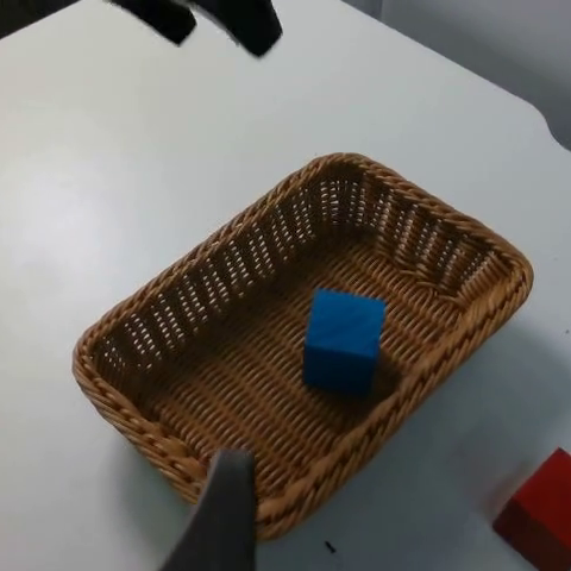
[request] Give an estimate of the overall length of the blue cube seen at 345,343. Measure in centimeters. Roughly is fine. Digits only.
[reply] 7
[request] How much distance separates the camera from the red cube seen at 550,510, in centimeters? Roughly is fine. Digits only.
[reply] 43
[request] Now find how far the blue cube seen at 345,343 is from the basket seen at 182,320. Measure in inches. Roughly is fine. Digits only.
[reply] 5
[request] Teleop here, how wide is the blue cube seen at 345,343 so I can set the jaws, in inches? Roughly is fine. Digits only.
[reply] 2
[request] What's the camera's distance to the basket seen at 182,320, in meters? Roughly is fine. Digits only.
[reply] 0.55
